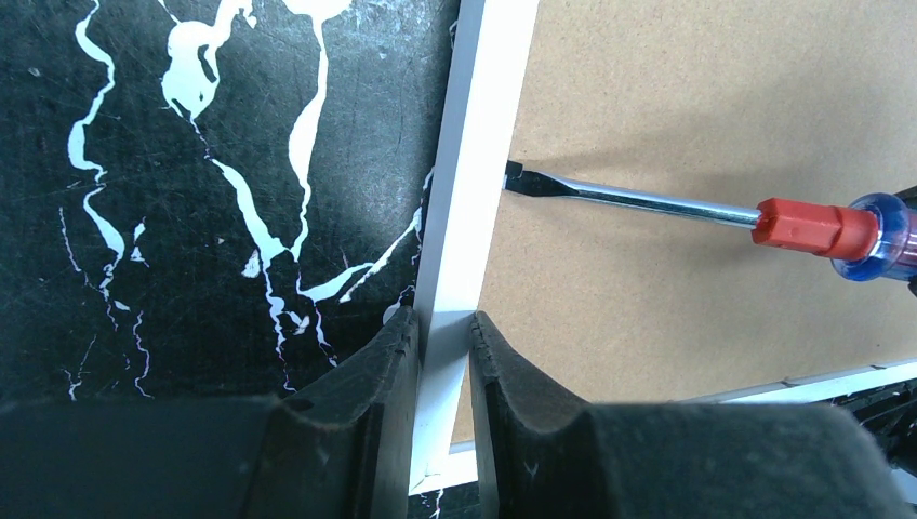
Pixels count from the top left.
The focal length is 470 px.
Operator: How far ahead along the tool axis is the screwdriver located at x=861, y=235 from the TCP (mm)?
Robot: Roughly 12 millimeters ahead of the tips.
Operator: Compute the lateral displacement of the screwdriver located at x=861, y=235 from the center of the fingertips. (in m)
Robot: 0.124 meters to the right to line up with the screwdriver located at x=861, y=235.
